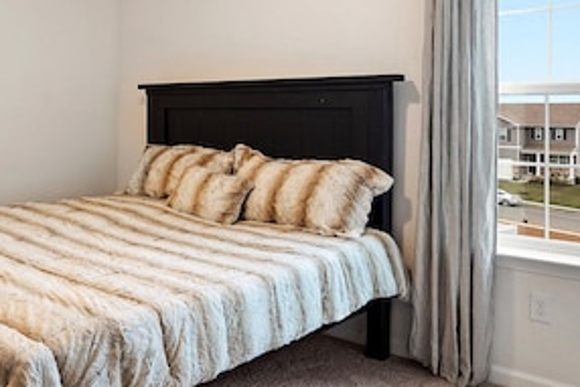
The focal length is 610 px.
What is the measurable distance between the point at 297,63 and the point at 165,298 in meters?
2.04

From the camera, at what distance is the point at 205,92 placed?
153 inches

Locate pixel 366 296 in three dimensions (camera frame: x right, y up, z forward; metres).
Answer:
(0.31, -0.45, 2.93)

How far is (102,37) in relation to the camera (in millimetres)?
4374

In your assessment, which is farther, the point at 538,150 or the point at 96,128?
the point at 96,128

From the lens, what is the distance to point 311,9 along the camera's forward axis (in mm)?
3553

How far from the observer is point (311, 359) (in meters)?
3.29

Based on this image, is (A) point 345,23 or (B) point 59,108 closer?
(A) point 345,23

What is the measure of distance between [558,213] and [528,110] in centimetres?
50

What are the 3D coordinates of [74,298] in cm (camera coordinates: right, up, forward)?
(-68, -33, 188)

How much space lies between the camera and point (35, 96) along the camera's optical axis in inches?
155

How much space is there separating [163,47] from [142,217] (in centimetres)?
157

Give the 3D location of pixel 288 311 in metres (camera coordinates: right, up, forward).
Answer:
(-0.02, -0.44, 2.44)

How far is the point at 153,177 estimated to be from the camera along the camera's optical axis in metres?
3.76

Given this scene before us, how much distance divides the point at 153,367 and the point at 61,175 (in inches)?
108

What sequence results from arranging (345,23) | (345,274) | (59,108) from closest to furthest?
1. (345,274)
2. (345,23)
3. (59,108)

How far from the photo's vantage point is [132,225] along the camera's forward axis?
9.85 feet

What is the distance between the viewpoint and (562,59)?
3.05 metres

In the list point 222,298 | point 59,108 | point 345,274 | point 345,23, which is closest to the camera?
point 222,298

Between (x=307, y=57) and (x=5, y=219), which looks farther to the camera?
(x=307, y=57)

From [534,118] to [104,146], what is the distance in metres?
2.88

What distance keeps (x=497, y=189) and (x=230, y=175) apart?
1.32 meters

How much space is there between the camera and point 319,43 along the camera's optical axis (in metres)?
3.55
